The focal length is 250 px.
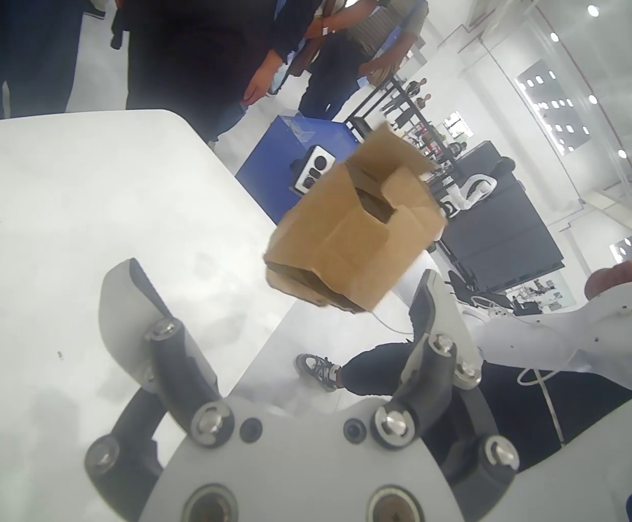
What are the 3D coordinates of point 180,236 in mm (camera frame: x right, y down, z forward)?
(-271, -50, 475)

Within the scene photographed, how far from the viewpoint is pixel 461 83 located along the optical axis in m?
5.132

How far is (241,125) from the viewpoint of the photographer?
1966mm

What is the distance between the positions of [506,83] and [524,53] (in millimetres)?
603

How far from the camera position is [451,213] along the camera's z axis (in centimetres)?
304.1

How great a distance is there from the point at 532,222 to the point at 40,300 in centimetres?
499.8

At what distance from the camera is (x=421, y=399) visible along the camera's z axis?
6.6 cm

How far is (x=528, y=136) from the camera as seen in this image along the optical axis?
4951 mm

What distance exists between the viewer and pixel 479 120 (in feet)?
17.210

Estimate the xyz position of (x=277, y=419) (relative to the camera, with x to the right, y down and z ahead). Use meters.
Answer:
(-0.010, 0.041, 0.061)

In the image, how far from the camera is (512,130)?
16.536ft

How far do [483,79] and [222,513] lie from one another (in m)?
7.146

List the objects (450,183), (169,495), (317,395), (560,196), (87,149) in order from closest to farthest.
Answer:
(169,495)
(87,149)
(317,395)
(450,183)
(560,196)

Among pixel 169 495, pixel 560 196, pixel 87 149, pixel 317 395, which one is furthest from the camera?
pixel 560 196

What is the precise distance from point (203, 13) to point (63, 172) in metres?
0.565

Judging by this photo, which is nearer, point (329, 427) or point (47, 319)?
point (329, 427)

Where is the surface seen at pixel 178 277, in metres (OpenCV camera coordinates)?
(-0.251, 0.030, 0.433)

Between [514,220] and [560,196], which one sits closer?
[514,220]

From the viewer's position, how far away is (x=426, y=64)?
523.3 centimetres

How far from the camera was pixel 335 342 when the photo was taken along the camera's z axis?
1614mm

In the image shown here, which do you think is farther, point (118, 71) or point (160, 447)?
point (118, 71)

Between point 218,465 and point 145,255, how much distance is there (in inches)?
18.08

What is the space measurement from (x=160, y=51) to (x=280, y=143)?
47.4cm
